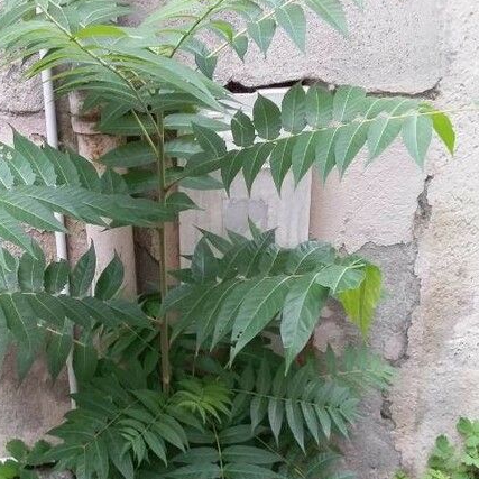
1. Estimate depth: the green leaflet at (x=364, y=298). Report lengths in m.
1.898 m
